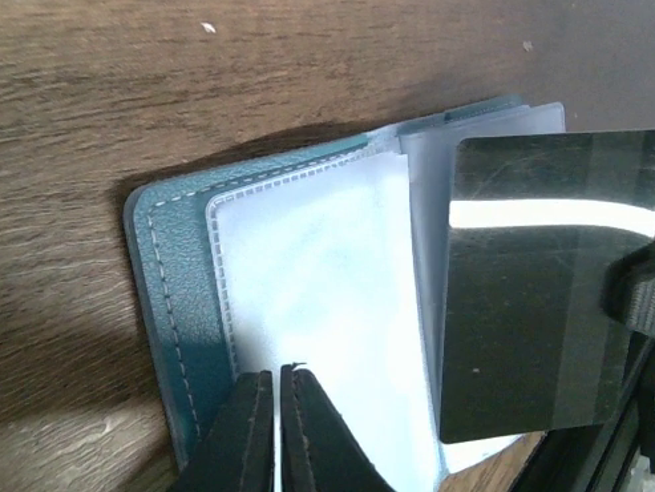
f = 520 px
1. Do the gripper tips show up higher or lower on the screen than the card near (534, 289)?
lower
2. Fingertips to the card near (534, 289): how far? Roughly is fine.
0.08 metres
